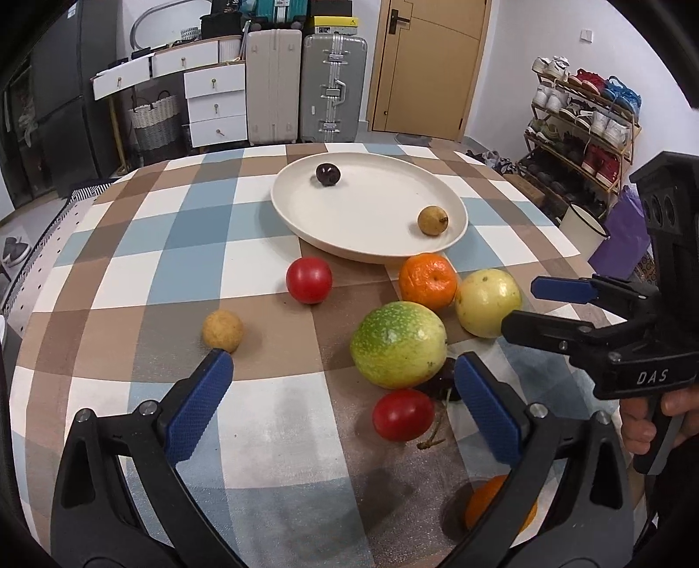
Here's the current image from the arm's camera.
Estimate how far from the lens the yellow-green fruit near (489, 301) is. In mm, please. Just the number. Answer: 147
what is the distance from camera to the small brown fruit near (432, 220) minus the distance to the red tomato near (309, 279)
In mm, please. Just the number. Answer: 64
What's the spatial distance between the green speckled fruit near (398, 343) and the red tomato near (309, 279), in mm? Just the number. Answer: 73
How far does the green speckled fruit near (398, 343) lie from the point of view of this shot, in mm? Just the number. Answer: 120
From the yellow-green fruit near (489, 301), how far is the small tan fruit near (223, 330), in mm? Just the number. Answer: 159
Can you tell how far the spot at pixel (508, 288) is from the camera, in mm? Just the number. Answer: 148
How far does the camera sit from the dark plum near (327, 174), in mm? Just the number. Answer: 281
